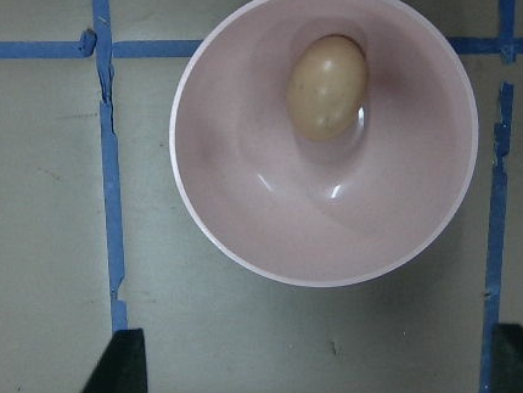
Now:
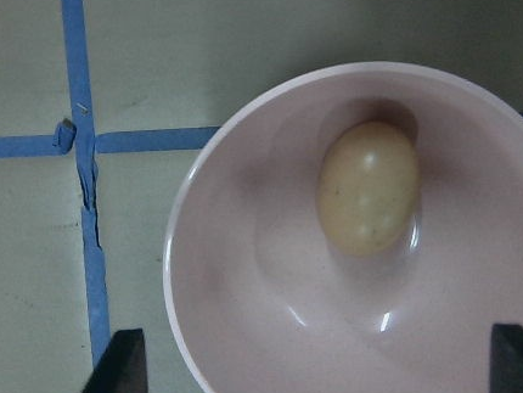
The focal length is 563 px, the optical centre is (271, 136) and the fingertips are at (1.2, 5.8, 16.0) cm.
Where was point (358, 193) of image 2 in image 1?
[317, 88]
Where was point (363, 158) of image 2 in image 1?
[323, 62]
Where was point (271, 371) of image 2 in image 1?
[248, 221]
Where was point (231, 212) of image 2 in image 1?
[220, 104]
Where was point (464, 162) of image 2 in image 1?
[401, 72]
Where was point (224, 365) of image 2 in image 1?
[213, 212]
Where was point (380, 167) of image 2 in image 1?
[335, 69]
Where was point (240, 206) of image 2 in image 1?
[227, 100]
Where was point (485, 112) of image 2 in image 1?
[414, 27]
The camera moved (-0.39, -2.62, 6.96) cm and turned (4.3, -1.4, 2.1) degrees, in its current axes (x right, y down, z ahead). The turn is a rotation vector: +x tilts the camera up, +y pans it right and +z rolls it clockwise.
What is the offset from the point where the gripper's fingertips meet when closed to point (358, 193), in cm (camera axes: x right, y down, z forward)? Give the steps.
In image 1: (317, 88)
Lens distortion: small
Without the rotation = (317, 88) rotated by (-4.3, 1.4, -2.1) degrees = (330, 128)
Shift in y = 128 − 193 = -65 px
Pixels from centre = 128 − 136 = -8 px
Depth = (focal length × move down − pixels from centre × move ahead) / shift = (563 × (-2.62) − (-8) × 6.96) / (-65) = (-1475.06 − (-55.68)) / (-65) = -1419.38 / (-65) = 21.8 cm
Right of the camera = (x − centre x) × depth / focal length = (358 − 271) × 21.8 / 563 = 3.4 cm
Down from the camera = (y − centre y) × depth / focal length = (193 − 136) × 21.8 / 563 = 2.2 cm
Offset = (right, down, depth) − fingertips = (3.4, 2.2, 21.8) − (1.2, 5.8, 16.0) = (2.2, -3.6, 5.8) cm
Is that point where the fingertips would close? no
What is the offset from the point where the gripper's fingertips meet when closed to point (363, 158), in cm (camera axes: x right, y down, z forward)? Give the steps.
In image 1: (323, 62)
Lens distortion: small
Without the rotation = (323, 62) rotated by (-4.3, 1.4, -2.1) degrees = (335, 102)
Shift in y = 102 − 158 = -56 px
Pixels from centre = 102 − 136 = -34 px
Depth = (focal length × move down − pixels from centre × move ahead) / shift = (563 × (-2.62) − (-34) × 6.96) / (-56) = (-1475.06 − (-236.64)) / (-56) = -1238.42 / (-56) = 22.1 cm
Right of the camera = (x − centre x) × depth / focal length = (363 − 271) × 22.1 / 563 = 3.6 cm
Down from the camera = (y − centre y) × depth / focal length = (158 − 136) × 22.1 / 563 = 0.9 cm
Offset = (right, down, depth) − fingertips = (3.6, 0.9, 22.1) − (1.2, 5.8, 16.0) = (2.4, -4.9, 6.1) cm
Is that point where the fingertips would close? no
